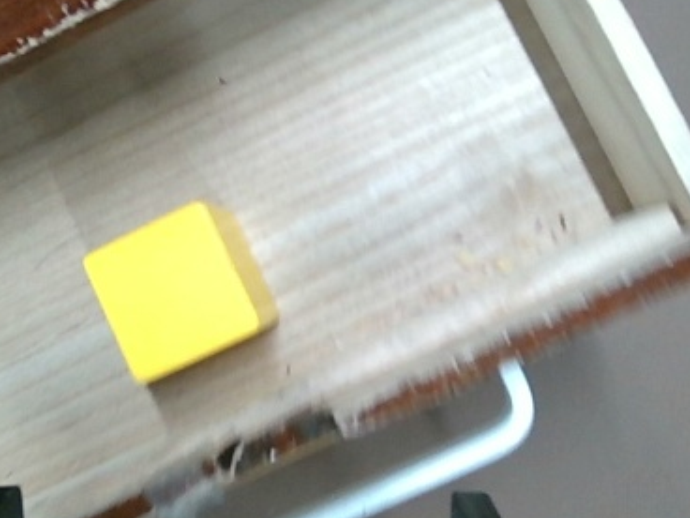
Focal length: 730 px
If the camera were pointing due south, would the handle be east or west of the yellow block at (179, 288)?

west

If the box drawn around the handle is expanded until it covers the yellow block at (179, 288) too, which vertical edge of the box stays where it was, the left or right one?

right

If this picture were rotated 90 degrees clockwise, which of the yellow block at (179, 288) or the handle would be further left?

the handle

